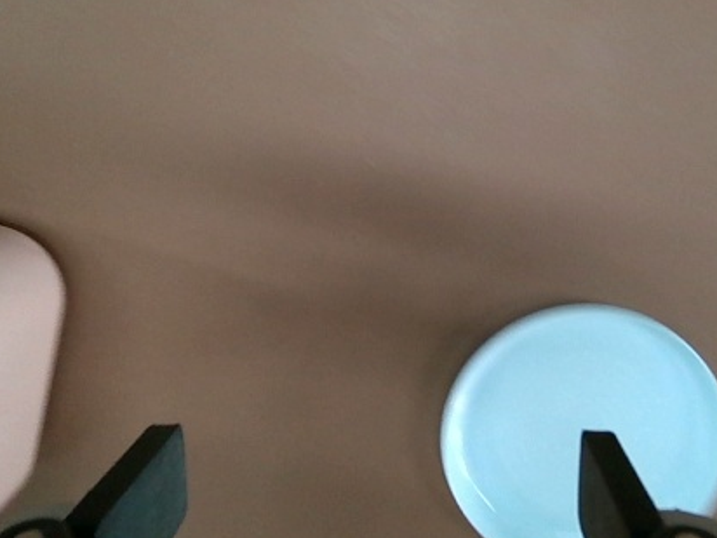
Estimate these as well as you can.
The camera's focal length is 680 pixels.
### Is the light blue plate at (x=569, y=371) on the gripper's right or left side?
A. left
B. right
B

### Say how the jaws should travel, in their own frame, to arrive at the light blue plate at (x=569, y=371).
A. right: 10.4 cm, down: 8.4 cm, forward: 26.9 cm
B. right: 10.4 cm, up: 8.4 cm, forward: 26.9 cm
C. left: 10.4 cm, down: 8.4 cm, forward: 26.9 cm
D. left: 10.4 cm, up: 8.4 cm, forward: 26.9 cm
A

